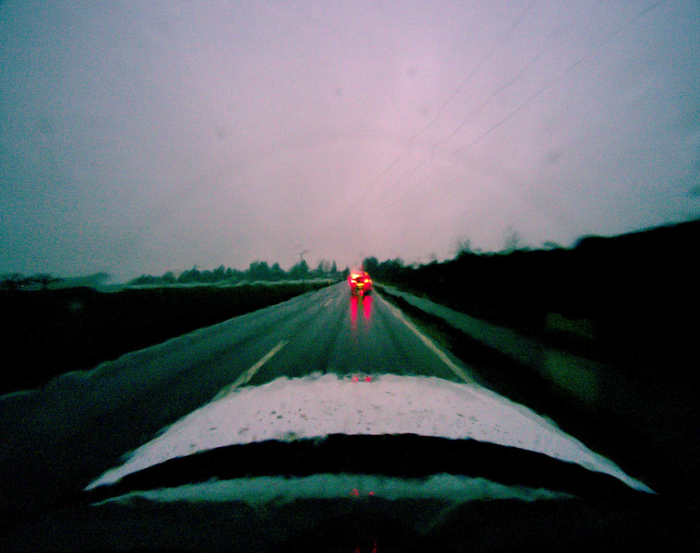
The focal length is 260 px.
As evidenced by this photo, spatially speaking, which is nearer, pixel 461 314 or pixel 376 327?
pixel 376 327

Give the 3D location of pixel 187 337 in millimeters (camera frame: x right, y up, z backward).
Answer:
(-5039, -1870, -7899)

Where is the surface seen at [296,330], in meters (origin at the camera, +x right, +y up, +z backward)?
(-1.69, -1.59, -7.60)

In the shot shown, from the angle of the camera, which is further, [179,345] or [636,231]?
[636,231]

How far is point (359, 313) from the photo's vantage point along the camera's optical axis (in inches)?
875

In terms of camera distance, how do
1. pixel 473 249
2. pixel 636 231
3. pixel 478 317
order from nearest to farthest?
pixel 478 317, pixel 636 231, pixel 473 249

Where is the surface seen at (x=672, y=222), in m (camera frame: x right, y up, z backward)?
(15.70, 2.57, -12.97)

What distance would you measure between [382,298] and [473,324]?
28.5ft

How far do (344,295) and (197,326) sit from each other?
13.1m

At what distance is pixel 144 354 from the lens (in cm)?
601

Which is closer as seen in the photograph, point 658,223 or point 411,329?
point 411,329

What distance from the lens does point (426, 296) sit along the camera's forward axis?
21.2 m

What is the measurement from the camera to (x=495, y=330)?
26.8 ft

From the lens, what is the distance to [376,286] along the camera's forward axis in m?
22.4

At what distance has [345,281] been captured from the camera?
22.4 meters

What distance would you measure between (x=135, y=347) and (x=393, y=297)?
15470 mm

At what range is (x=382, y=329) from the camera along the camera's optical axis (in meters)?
7.56

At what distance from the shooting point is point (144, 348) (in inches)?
272

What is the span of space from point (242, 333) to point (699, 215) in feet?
87.4

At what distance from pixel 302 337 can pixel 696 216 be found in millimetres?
21417

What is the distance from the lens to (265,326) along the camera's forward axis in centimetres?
845

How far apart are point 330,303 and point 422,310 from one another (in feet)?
21.3

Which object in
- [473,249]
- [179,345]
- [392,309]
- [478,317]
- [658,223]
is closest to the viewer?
[179,345]
